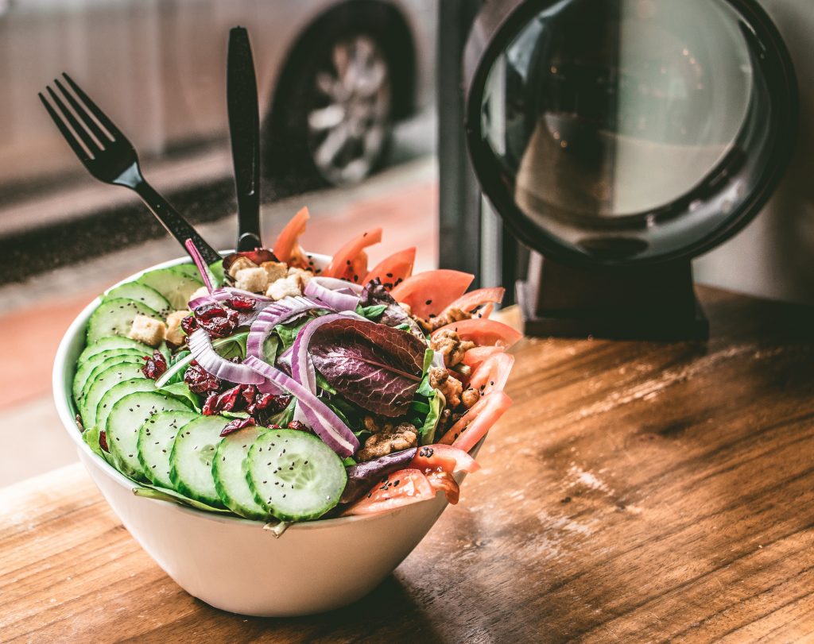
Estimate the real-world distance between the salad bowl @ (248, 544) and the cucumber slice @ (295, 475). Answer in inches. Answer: About 1.4 inches
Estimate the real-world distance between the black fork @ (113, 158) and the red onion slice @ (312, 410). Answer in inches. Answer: About 7.6 inches
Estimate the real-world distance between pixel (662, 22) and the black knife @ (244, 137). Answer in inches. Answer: About 11.3 inches
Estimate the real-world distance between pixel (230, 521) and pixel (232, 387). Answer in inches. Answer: About 2.8 inches
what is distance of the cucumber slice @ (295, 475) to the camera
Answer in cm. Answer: About 56.0 centimetres
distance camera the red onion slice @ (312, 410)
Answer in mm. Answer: About 586 millimetres
